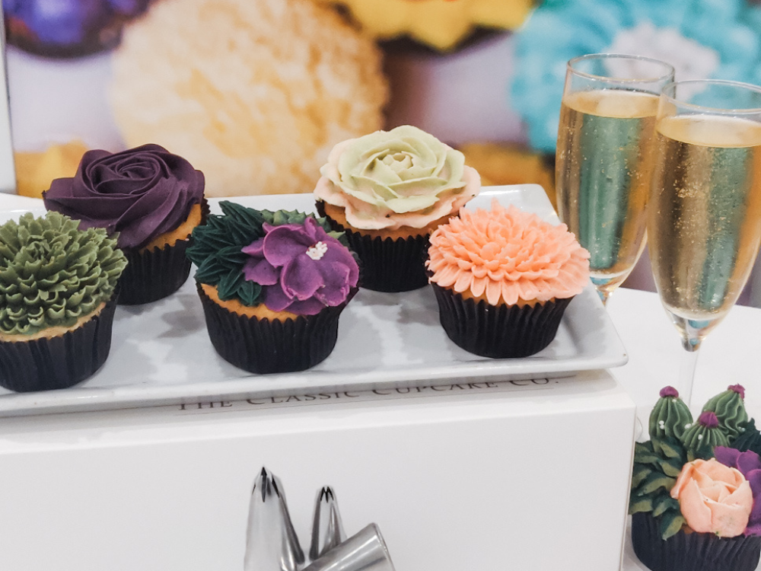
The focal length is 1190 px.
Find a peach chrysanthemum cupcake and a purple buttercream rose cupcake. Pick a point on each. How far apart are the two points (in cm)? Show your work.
Peach chrysanthemum cupcake: at (504, 280), depth ≈ 50.4 cm
Purple buttercream rose cupcake: at (272, 287), depth ≈ 49.2 cm
Difference across the image ≈ 9.7 cm
Depth difference = 50.4 − 49.2 = 1.2 cm
Total distance = √(difference across the image² + depth difference²) = √(9.7² + 1.2²) = 9.8 cm
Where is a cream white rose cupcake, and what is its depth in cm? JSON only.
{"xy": [393, 201], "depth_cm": 54.7}
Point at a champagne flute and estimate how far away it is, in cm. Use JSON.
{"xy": [607, 158], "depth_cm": 54.9}
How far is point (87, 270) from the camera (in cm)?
48.4
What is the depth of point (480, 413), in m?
0.490
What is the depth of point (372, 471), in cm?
49.2
